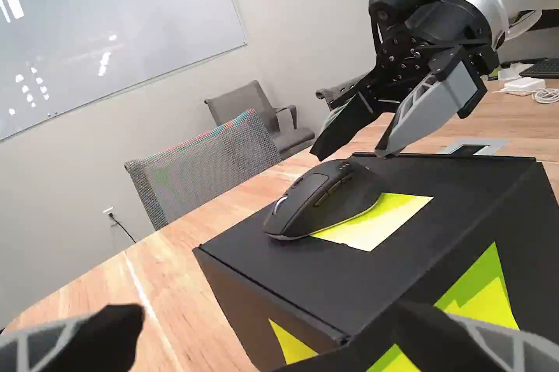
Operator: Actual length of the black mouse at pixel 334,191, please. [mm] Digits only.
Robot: 101
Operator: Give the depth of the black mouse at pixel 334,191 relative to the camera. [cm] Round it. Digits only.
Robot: 30
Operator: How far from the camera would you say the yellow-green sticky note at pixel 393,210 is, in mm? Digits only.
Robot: 286
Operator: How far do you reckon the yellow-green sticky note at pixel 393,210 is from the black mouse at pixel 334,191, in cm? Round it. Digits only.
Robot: 5
